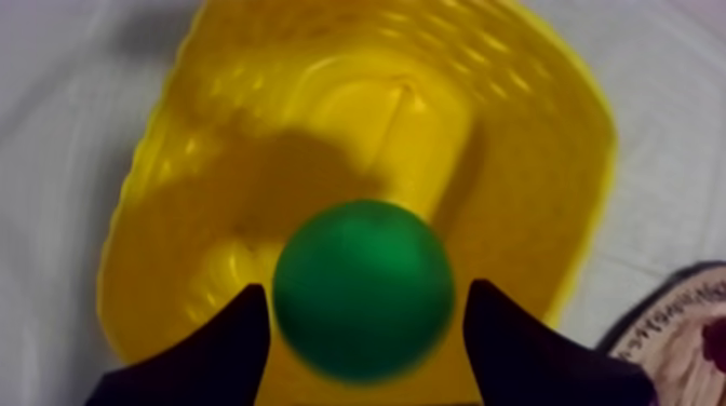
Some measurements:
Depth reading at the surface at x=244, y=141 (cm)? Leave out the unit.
24.6
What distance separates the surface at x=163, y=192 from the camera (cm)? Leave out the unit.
18.0
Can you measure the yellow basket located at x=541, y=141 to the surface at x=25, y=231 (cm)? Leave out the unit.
37.7
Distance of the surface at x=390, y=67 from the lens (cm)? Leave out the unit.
25.9
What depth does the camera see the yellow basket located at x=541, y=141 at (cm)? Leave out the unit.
20.4
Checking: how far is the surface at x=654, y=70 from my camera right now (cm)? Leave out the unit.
27.7
